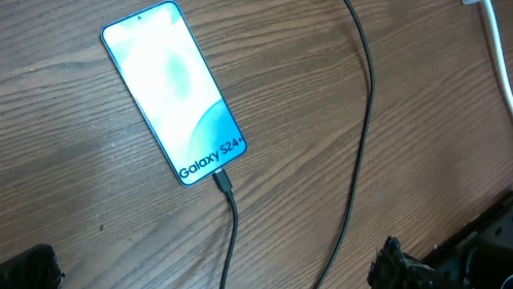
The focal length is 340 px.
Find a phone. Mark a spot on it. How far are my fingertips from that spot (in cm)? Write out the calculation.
Where the fingertips would meet: at (218, 263), depth ≈ 9.5 cm
Phone: at (148, 40), depth ≈ 29.4 cm
Forward = object depth − fingertip depth = 29.4 − 9.5 = 19.9 cm
Right of the fingertips ≈ -6.3 cm
Down from the fingertips ≈ -12.5 cm
Straight-line distance = √(forward² + right² + down²) = √(19.9² + (-6.3)² + (-12.5)²) = 24.3 cm
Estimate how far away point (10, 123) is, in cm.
26.2
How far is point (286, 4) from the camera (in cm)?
35.3
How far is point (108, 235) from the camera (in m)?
0.290
